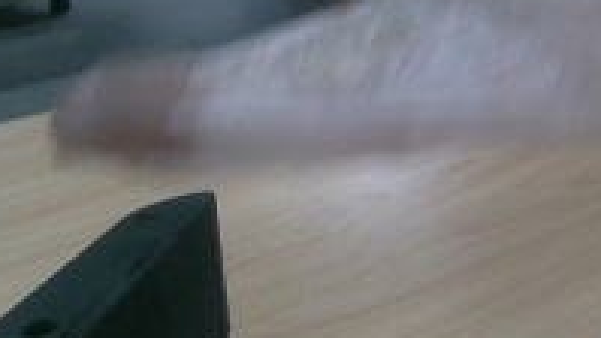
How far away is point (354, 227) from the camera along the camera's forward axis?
366 mm

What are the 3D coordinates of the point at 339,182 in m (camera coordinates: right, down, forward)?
(0.025, 0.008, 0.399)

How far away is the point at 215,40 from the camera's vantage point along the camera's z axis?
1793mm

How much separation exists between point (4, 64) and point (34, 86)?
0.437 feet

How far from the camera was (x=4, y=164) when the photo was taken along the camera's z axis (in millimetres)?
425

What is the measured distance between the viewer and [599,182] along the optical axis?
15.33 inches

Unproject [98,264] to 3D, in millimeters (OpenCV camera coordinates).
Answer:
(-22, 11, 80)

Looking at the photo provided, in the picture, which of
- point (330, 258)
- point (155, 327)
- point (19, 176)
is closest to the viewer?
point (155, 327)

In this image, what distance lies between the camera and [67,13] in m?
1.94

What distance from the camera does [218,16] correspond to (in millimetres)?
1914

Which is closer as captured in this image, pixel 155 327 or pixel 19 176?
pixel 155 327

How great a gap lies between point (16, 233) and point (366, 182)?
0.620 ft

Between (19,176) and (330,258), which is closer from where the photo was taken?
(330,258)

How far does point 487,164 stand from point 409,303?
13.1cm

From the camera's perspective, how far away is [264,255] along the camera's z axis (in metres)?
0.35

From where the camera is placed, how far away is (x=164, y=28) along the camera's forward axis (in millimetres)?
1858

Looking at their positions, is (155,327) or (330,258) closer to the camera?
(155,327)

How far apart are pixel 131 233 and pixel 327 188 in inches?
12.18

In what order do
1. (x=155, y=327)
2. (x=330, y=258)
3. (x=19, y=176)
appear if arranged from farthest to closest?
(x=19, y=176), (x=330, y=258), (x=155, y=327)

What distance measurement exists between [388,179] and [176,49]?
1.45m

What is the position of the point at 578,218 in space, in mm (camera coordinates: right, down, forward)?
(163, 29, 363)

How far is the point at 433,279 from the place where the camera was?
33.2cm

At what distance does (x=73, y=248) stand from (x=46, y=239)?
1.7cm
